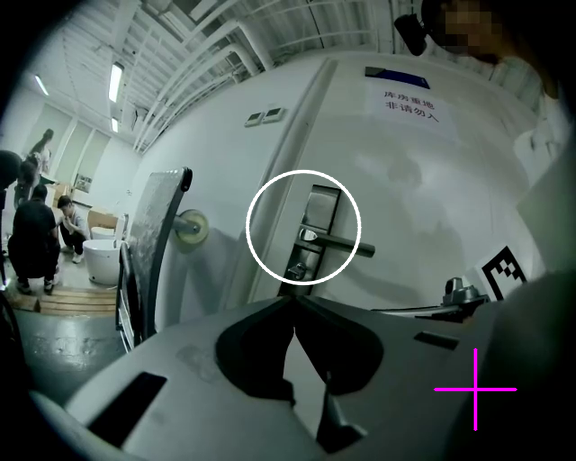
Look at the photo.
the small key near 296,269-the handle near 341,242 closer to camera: handle
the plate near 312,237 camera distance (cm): 23
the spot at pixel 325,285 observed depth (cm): 27
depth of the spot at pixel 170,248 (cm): 59
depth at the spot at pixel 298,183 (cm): 34
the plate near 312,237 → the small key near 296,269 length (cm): 9
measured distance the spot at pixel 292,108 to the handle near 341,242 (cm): 57
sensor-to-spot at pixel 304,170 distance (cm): 34
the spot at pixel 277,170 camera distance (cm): 38
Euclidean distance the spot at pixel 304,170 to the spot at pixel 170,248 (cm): 76
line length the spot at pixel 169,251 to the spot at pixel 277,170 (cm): 70
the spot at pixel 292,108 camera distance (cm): 45
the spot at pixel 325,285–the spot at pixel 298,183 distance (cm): 25
